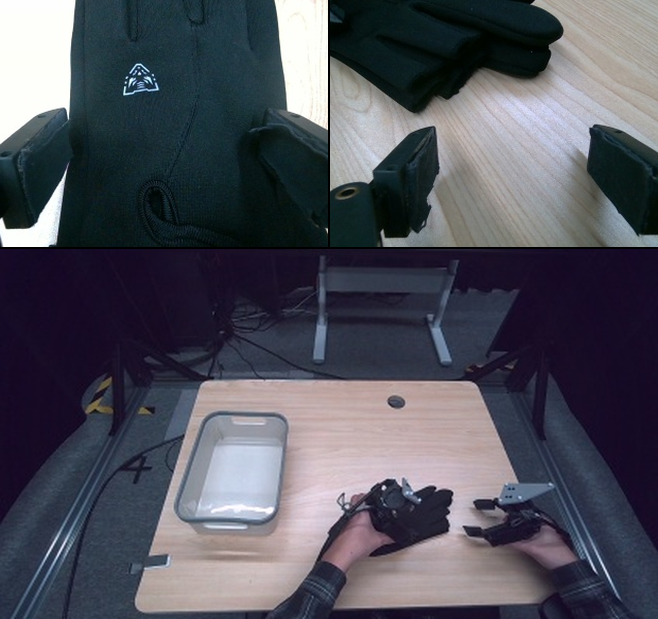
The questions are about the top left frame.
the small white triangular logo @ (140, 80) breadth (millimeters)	13
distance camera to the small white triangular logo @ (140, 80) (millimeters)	104
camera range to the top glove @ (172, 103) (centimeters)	10.0
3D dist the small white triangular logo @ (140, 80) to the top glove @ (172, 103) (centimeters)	1.8
